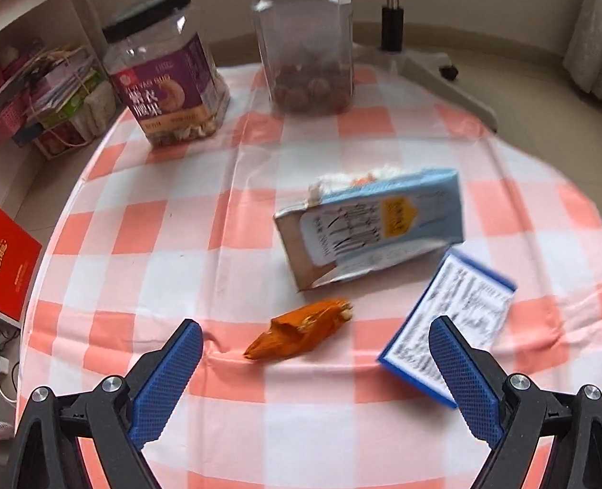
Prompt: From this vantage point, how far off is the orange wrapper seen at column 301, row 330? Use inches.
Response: 6.6 in

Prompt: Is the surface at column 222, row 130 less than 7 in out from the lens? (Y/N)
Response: N

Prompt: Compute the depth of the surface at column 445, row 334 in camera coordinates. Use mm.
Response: 92 mm

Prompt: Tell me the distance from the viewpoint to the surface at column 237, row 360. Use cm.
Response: 18.0 cm

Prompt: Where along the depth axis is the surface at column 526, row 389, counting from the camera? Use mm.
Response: 56 mm

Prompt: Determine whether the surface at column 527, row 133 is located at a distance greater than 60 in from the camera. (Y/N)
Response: N

